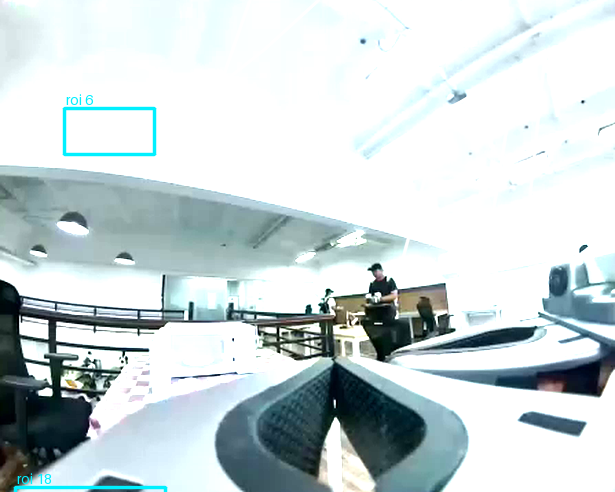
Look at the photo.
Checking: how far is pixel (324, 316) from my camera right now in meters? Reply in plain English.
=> The depth is 2.18 metres.
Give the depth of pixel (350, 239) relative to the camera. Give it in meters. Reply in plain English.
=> Roughly 5.45 metres from the viewpoint.
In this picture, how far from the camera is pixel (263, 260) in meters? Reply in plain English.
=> About 6.24 metres.
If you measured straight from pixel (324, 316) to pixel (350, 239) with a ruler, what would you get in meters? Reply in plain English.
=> Roughly 3.53 metres.
